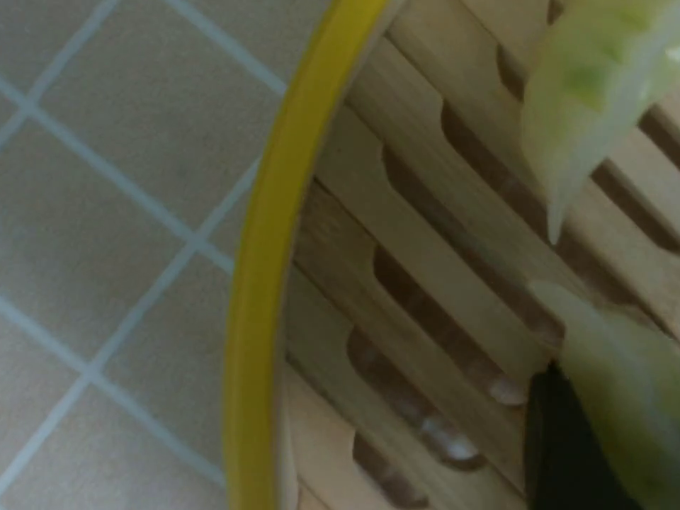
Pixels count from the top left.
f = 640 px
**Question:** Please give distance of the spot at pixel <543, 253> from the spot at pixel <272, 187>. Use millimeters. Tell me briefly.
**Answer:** Around 60 mm, point to point.

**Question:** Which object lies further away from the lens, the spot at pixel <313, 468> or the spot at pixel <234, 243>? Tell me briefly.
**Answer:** The spot at pixel <234, 243> is farther.

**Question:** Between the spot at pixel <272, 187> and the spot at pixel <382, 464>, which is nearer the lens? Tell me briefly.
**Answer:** The spot at pixel <272, 187>, by the look of it.

